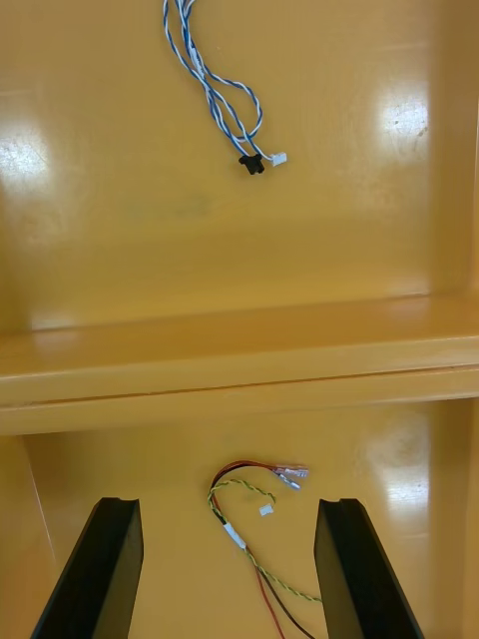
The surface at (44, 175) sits 22 centimetres from the camera.
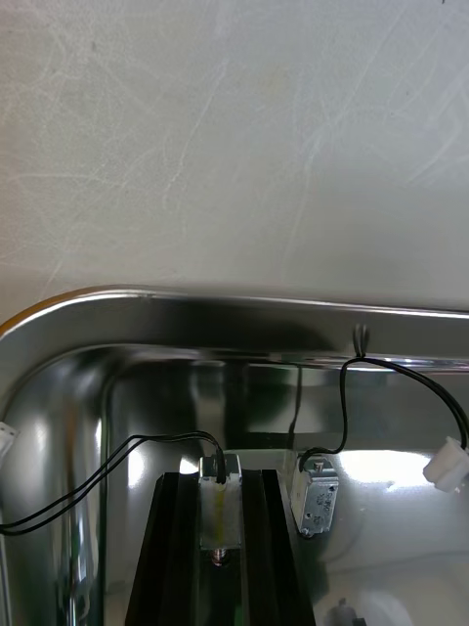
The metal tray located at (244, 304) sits 8 centimetres from the camera.
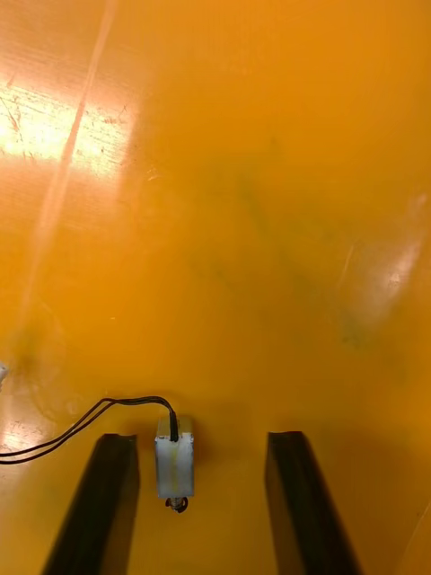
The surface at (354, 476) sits 12 centimetres from the camera.
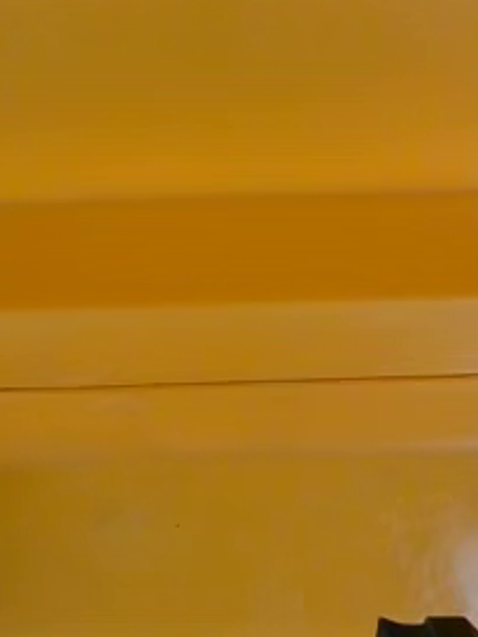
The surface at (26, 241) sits 20 centimetres from the camera.
